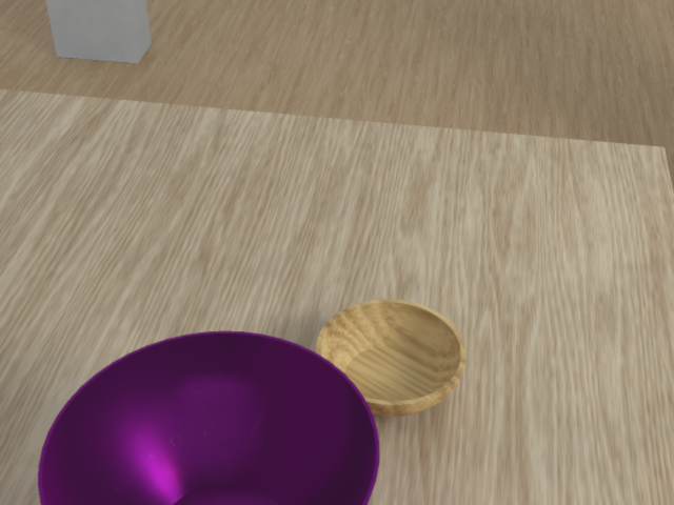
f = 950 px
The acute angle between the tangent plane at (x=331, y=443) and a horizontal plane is 59 deg.
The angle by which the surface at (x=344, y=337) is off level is 57 deg.
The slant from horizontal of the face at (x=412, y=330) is 55 deg.
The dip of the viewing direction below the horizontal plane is 39 deg.
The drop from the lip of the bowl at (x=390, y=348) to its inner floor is 2.8 cm.
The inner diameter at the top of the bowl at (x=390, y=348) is 9.3 cm.
